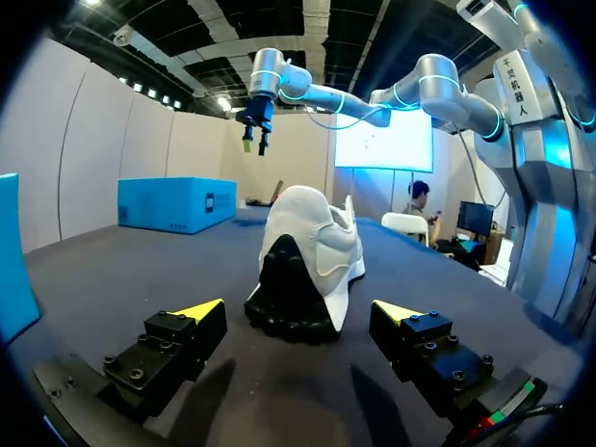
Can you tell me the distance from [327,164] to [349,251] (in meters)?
2.339

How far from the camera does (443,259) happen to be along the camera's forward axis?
1.271 feet

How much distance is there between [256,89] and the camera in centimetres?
51.6

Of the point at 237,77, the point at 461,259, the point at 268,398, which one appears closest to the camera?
the point at 268,398

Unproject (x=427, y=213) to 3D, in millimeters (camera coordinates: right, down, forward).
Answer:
(1519, -123, 2035)

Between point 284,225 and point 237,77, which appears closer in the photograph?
point 284,225

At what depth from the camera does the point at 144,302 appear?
15.7cm

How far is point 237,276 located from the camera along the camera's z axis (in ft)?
0.869

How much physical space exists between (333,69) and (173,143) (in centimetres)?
474.0

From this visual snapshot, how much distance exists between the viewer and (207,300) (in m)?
0.193

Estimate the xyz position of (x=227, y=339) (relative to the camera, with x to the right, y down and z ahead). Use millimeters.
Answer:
(-57, 94, 139)

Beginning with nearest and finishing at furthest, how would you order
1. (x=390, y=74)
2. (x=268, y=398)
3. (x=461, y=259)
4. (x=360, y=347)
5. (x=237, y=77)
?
1. (x=268, y=398)
2. (x=360, y=347)
3. (x=461, y=259)
4. (x=390, y=74)
5. (x=237, y=77)

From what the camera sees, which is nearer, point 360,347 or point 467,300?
point 360,347

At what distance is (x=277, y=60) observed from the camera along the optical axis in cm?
50.6

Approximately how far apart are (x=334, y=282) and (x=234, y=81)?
647.7cm

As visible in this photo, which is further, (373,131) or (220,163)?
(220,163)

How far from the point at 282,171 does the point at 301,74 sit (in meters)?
1.985

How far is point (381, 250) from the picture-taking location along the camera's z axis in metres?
0.447

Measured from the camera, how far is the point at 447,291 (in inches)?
9.13

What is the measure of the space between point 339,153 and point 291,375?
223.1 centimetres

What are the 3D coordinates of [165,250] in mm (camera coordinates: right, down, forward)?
(-249, 50, 321)

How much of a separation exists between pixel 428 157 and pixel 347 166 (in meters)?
0.879

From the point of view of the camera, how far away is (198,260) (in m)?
0.301
